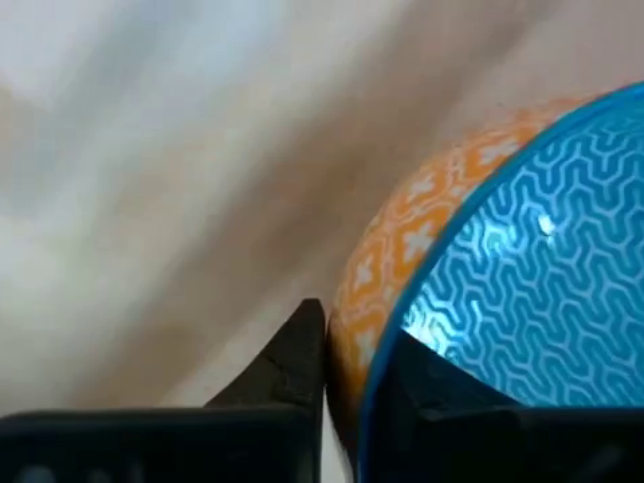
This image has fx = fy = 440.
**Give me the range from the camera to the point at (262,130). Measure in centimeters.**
13.8cm or so.

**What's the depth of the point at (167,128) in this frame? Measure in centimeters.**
Looks like 13.4cm.

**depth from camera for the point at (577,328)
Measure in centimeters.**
The point at (577,328) sits about 12.4cm away.

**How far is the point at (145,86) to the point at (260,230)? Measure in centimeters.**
Approximately 5.8cm.

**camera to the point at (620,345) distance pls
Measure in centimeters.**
It's roughly 12.5cm from the lens.

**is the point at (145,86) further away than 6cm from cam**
yes

